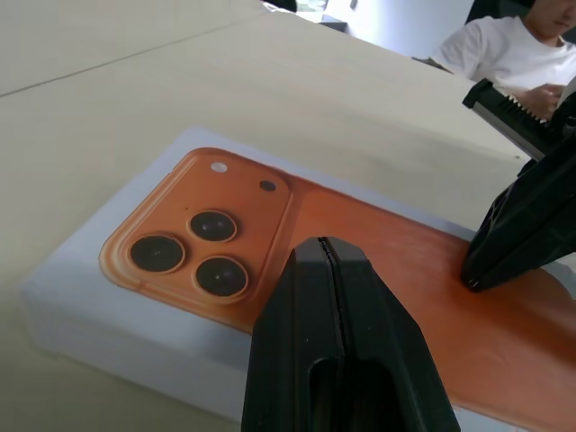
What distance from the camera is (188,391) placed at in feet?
0.292

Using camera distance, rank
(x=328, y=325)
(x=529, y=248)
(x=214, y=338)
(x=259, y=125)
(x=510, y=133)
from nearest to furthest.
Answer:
(x=328, y=325)
(x=214, y=338)
(x=529, y=248)
(x=510, y=133)
(x=259, y=125)

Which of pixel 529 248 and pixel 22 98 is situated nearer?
pixel 529 248

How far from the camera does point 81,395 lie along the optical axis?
9.0 centimetres

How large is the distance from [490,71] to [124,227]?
115.1 centimetres

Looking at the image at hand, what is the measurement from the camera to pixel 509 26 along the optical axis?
3.149 feet

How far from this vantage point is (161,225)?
0.111 metres

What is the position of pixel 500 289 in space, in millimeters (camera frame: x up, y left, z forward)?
(-27, -79, 131)

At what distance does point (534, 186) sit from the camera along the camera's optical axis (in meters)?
0.121

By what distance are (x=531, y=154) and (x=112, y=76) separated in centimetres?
24.2

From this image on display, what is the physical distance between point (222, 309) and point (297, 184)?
0.223 ft

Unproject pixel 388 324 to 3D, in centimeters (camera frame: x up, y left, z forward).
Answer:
(-1.9, -1.8, 6.2)

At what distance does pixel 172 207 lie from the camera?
0.390ft

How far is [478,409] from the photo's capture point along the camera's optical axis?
0.299ft

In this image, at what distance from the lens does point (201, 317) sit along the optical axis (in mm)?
91

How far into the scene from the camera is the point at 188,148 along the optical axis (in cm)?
14.9

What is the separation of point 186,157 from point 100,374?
84mm

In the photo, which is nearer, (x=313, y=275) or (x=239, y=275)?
(x=313, y=275)

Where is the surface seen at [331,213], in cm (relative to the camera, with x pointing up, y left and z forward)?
(0.1, -1.7, 13.8)

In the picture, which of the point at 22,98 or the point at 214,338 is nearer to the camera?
the point at 214,338

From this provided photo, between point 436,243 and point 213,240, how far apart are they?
85 millimetres

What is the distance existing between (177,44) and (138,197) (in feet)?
0.817

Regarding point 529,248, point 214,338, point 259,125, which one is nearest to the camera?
point 214,338
